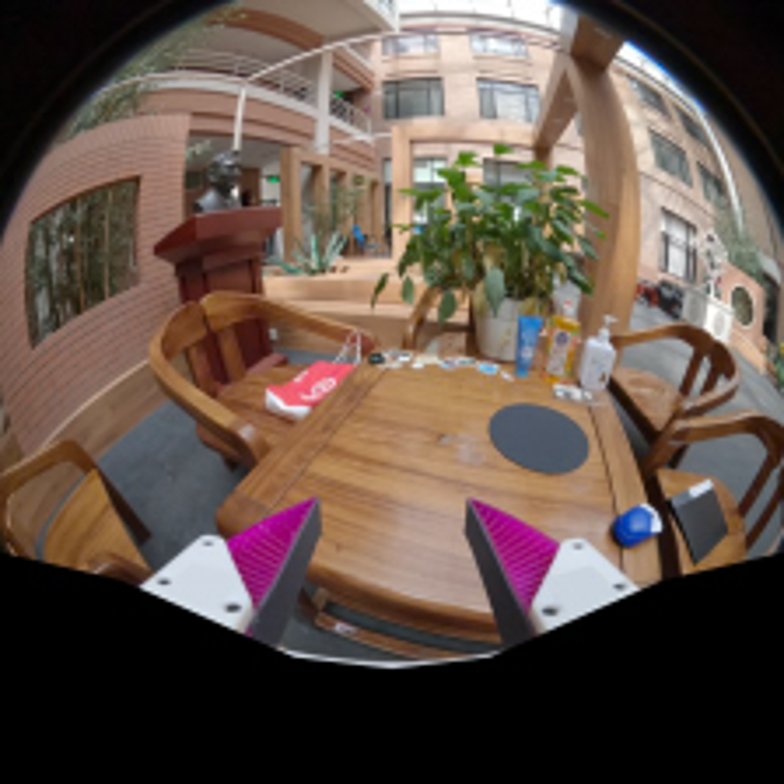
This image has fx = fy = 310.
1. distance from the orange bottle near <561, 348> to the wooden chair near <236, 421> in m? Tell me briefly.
Roughly 0.779 m.
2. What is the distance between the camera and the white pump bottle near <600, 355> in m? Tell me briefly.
Estimated at 0.638 m.
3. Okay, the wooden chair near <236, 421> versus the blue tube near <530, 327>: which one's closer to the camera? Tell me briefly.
It looks like the wooden chair is nearer.
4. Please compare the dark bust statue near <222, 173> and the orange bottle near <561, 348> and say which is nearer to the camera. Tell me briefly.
That's the orange bottle.
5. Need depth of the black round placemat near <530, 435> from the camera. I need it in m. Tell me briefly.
About 0.542 m.
